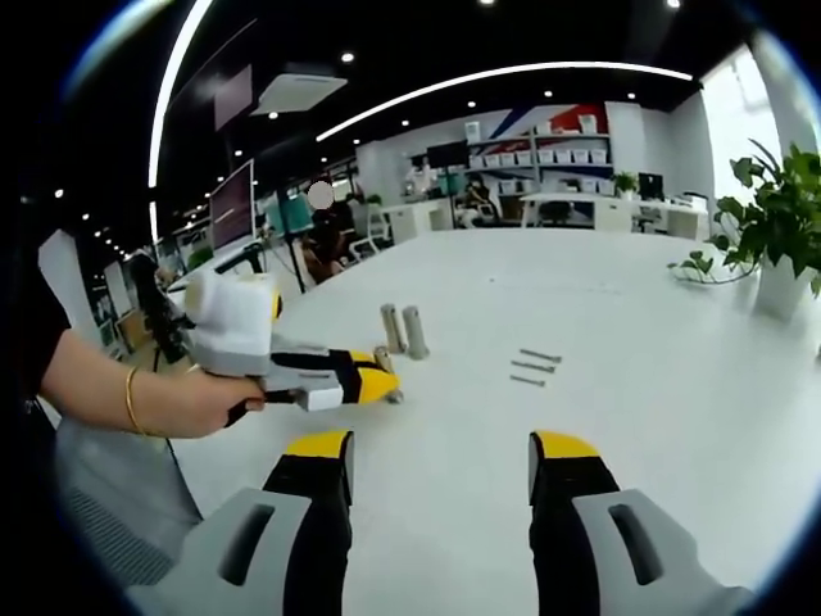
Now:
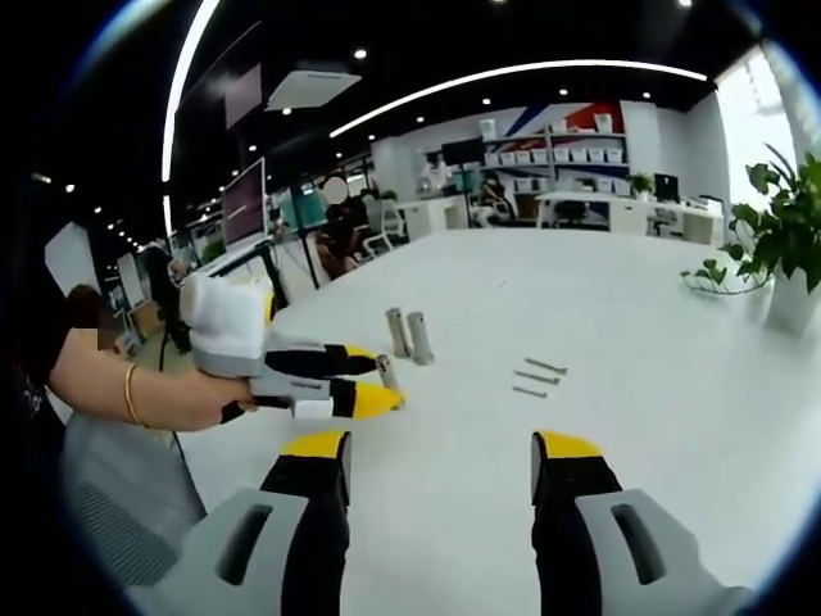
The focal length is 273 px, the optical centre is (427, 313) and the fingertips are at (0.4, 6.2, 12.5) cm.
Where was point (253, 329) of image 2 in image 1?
[261, 325]
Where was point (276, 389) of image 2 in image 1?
[287, 383]
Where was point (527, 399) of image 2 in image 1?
[524, 388]
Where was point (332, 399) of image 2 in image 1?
[342, 387]
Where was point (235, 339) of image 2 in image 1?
[243, 336]
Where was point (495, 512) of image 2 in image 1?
[492, 506]
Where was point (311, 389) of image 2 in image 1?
[321, 379]
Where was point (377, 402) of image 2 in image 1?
[381, 388]
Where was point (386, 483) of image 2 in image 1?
[389, 476]
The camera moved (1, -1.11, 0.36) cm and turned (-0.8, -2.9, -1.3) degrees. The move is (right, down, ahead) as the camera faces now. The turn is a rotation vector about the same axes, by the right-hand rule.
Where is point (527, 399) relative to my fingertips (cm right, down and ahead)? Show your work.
Same point in image 1: (524, 388)
Lens distortion: too large to triangulate
Estimated depth ~ 25.3 cm
Right of the camera ~ 10.1 cm
Down from the camera ~ 8.7 cm
Offset = (right, down, depth) - fingertips = (10.1, 8.7, 25.3) - (0.4, 6.2, 12.5) = (9.7, 2.5, 12.8) cm
Would the fingertips close on that exact spot? no
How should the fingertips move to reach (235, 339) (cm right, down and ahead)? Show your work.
Same point in image 1: (243, 336)
Lens distortion: too large to triangulate
Estimated depth ~ 15.3 cm
Right of the camera ~ -13.2 cm
Down from the camera ~ 1.8 cm
Offset = (right, down, depth) - fingertips = (-13.2, 1.8, 15.3) - (0.4, 6.2, 12.5) = (-13.6, -4.4, 2.8) cm
Would the fingertips close on that exact spot? no
